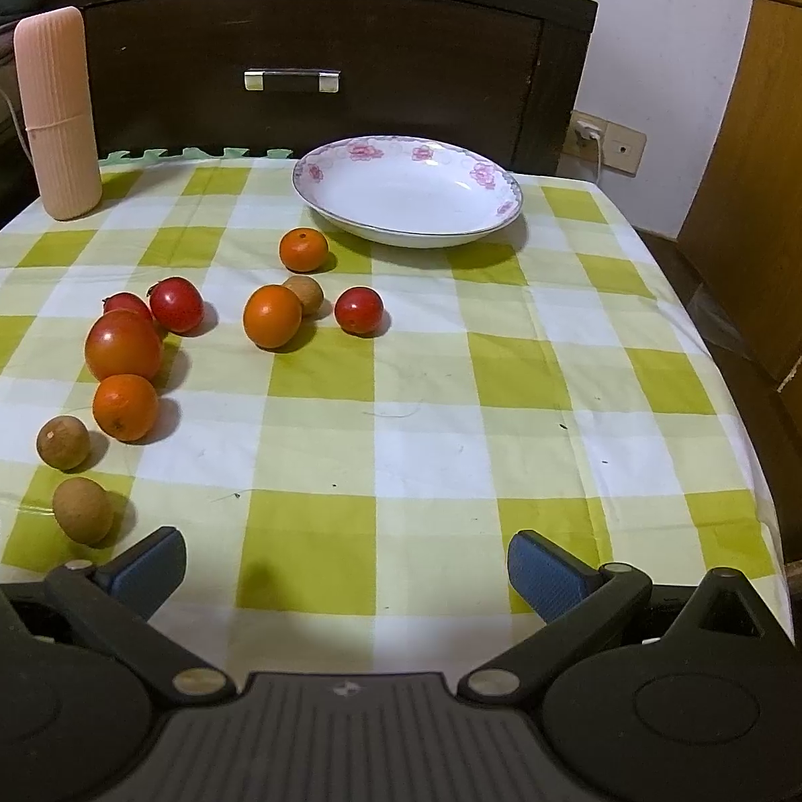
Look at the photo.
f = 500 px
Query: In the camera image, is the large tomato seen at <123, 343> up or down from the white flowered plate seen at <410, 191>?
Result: Down.
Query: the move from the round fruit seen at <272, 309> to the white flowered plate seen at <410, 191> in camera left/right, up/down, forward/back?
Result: 9.7 cm to the right / 13.8 cm up / 13.6 cm forward.
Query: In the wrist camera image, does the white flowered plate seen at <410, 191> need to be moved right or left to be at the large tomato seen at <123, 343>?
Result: Left.
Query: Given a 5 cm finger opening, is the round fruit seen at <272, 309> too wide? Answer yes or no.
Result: No.
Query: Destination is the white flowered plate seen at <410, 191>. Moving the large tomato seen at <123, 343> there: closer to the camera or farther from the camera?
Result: Farther.
